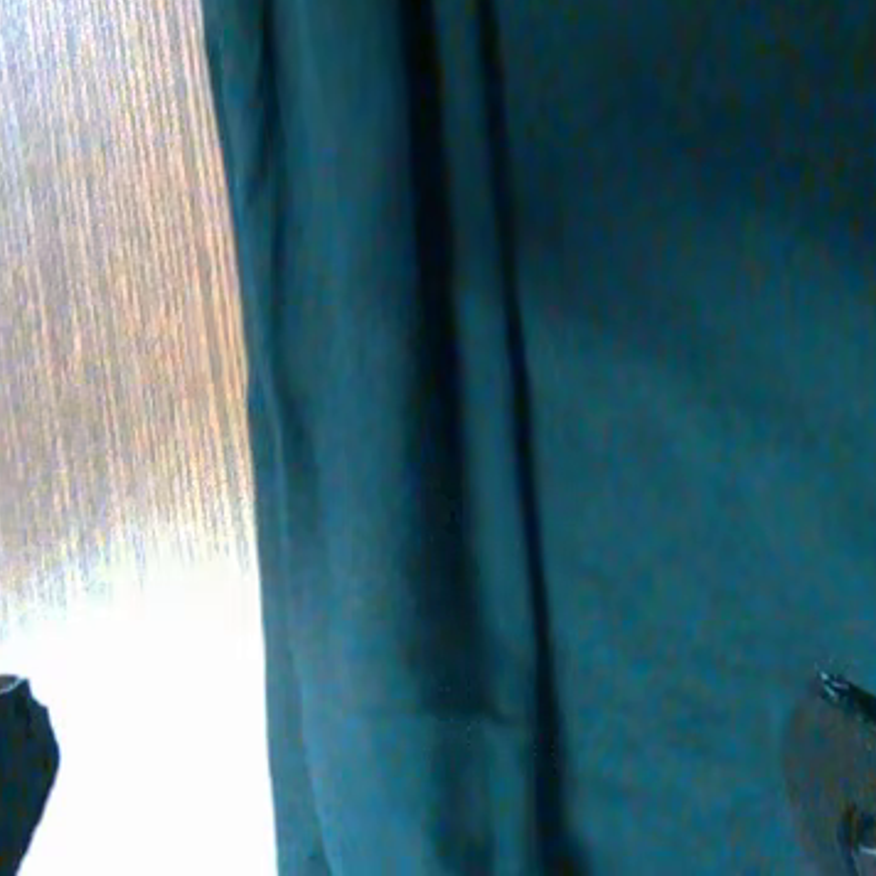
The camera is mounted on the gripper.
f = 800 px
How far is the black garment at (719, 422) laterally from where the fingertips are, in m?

From here, 0.070 metres to the right.

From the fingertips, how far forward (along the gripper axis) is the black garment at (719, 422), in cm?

I'd say 9.7 centimetres.

